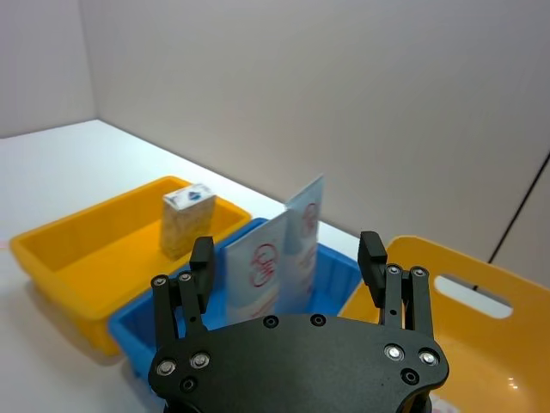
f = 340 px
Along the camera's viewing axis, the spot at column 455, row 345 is 15.3 in out.
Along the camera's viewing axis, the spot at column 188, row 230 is 17.0 in out.
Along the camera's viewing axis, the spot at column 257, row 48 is 20.4 in out.
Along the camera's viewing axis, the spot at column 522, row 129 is 14.8 in out.
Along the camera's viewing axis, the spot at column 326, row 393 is 3.6 in out.
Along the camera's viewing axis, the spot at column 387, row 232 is 20.6 in out.
